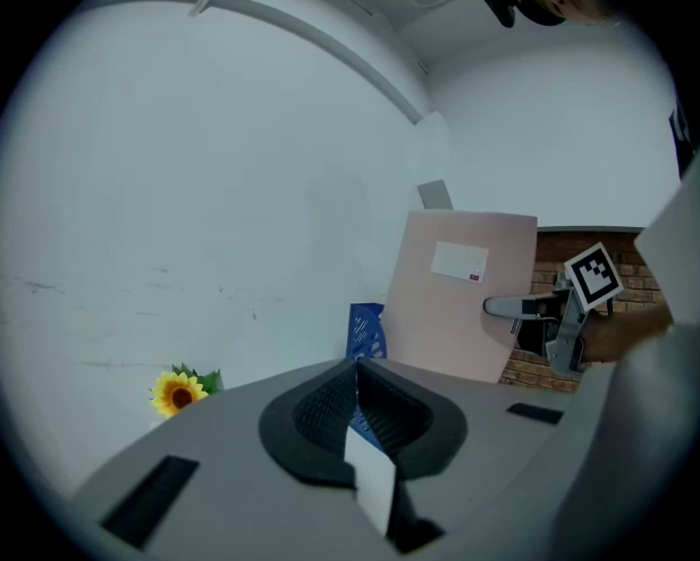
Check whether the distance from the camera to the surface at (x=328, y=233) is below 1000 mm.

Yep.

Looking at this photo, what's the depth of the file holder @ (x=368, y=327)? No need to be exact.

Approximately 336 mm.

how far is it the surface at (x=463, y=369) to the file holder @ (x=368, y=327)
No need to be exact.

Approximately 186 mm.

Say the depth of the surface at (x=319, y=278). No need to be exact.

Approximately 460 mm.

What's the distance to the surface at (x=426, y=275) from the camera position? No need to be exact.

Approximately 280 mm.

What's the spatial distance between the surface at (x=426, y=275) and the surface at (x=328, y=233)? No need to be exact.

Approximately 299 mm.

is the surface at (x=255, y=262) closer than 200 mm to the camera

Nope.

